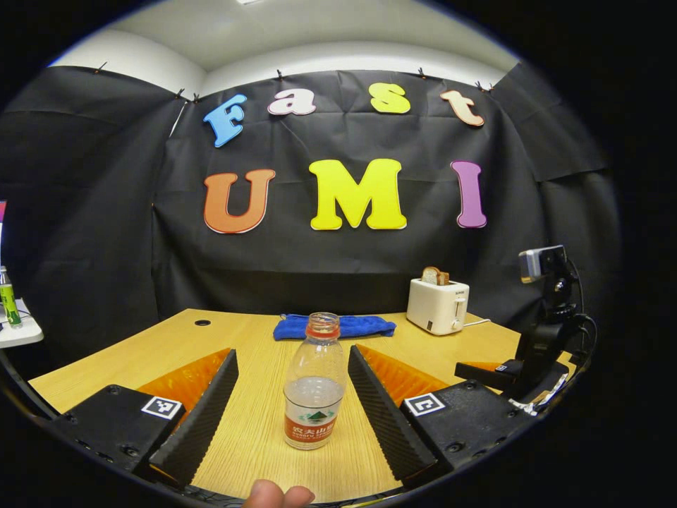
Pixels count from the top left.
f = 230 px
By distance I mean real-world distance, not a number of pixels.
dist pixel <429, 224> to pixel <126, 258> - 112 cm
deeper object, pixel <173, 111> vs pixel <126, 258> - Pixel <173, 111>
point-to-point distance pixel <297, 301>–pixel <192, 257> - 43 cm
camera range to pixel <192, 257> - 69 cm
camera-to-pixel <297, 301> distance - 72 cm
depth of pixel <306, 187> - 75 cm
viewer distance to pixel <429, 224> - 76 cm
